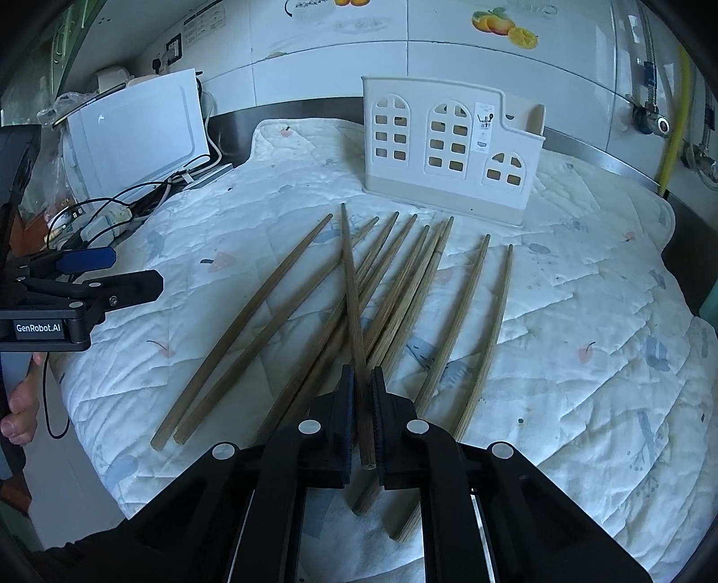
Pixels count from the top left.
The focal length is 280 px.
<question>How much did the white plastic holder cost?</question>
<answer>The photo can't show what the holder cost, so I can't tell.</answer>
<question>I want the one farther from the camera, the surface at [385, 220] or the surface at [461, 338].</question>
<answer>the surface at [385, 220]</answer>
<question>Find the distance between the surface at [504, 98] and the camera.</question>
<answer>approx. 6.7 in</answer>
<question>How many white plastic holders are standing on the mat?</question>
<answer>There is one white plastic holder on the mat.</answer>
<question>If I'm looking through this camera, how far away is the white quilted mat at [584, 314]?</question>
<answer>approx. 6.4 in</answer>
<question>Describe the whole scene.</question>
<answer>Several wooden chopsticks lie spread out on a pale quilted mat, and a black gripper in the foreground is holding one of them. A white plastic holder with arched, grid-like openings stands at the back of the mat in front of a tiled wall. Another black gripper device and part of a hand are at the left edge.</answer>
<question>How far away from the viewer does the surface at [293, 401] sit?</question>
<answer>approx. 5.1 in</answer>
